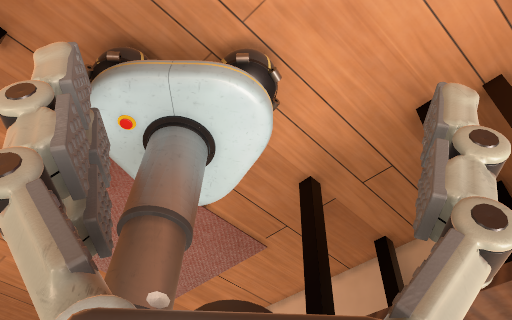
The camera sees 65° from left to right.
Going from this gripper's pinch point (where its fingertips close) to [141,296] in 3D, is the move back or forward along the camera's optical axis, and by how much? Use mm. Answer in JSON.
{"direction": "forward", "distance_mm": 556}

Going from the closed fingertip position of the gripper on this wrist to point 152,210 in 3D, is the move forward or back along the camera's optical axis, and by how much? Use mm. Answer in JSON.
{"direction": "forward", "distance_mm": 676}

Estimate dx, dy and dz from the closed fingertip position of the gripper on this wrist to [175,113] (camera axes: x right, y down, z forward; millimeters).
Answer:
(-207, -97, 883)

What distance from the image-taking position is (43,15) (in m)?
1.135

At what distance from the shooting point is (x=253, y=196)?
1.612 meters

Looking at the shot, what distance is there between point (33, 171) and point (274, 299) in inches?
86.82

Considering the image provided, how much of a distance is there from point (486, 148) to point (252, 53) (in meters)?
1.021

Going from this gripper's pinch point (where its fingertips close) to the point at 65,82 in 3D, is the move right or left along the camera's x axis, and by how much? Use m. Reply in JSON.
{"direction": "left", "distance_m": 0.055}

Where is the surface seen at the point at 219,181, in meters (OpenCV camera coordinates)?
(-0.108, 0.063, 1.189)

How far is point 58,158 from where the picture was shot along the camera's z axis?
94 mm

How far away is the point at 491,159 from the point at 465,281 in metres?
0.040

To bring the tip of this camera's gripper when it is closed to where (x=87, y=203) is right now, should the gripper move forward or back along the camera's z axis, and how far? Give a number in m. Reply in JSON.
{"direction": "back", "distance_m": 0.030}

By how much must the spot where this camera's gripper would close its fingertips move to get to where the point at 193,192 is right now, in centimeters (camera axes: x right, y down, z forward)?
(-14.5, 9.6, 78.0)

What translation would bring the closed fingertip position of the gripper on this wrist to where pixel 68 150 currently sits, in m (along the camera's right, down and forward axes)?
(-0.046, 0.019, -0.050)

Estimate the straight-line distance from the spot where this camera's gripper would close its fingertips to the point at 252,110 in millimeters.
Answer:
874

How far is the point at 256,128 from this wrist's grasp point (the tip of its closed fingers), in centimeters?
90.8

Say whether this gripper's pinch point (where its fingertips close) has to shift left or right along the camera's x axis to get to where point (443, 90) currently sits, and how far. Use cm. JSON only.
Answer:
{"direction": "right", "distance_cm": 5.9}

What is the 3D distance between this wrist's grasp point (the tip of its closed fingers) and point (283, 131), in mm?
1245

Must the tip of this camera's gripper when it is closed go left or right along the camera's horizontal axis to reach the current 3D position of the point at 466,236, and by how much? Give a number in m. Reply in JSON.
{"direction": "right", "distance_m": 0.045}

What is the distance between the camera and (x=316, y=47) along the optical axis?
3.837 feet
